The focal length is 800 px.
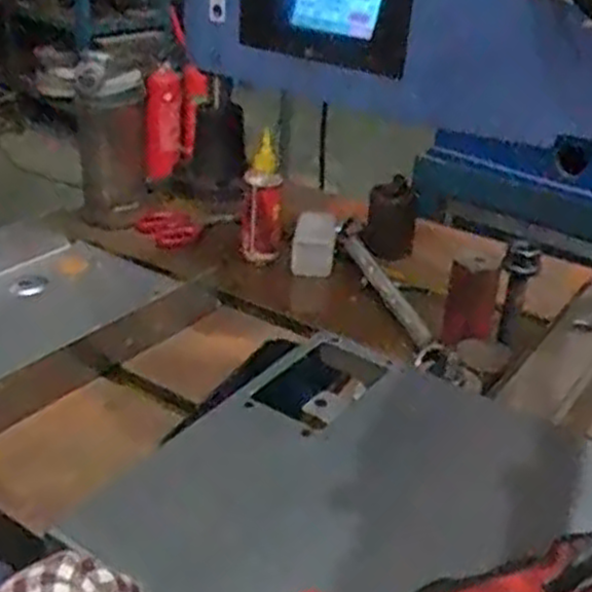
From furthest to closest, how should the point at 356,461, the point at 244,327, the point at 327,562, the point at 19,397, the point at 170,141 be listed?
the point at 170,141 > the point at 244,327 > the point at 19,397 > the point at 356,461 > the point at 327,562

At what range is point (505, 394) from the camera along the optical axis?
519 millimetres

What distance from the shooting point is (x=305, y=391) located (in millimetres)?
443

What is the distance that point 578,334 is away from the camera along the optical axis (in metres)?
0.579

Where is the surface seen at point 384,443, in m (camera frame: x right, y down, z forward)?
(0.043, 0.071, 0.387)

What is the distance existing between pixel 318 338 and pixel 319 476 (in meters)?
0.117

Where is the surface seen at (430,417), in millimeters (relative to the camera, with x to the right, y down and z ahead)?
(67, 61, 403)

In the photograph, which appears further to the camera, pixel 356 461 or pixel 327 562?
pixel 356 461

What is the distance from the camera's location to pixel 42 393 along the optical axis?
0.588 meters

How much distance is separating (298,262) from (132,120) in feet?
0.950

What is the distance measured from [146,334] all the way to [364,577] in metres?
0.387

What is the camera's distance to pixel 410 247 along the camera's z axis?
0.878 meters

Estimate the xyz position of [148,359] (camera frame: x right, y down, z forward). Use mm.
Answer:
(-125, 53, 679)

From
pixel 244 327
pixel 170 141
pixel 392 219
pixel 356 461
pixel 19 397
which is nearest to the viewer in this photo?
pixel 356 461

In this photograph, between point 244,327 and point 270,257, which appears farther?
point 270,257

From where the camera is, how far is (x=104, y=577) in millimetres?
263

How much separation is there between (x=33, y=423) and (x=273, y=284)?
334 mm

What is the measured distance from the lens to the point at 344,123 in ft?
3.457

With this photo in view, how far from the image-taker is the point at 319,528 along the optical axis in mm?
342

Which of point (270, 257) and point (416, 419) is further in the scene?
point (270, 257)

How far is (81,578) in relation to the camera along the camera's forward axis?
252mm

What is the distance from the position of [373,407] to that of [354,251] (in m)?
0.409

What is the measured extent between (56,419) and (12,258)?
24.6 centimetres
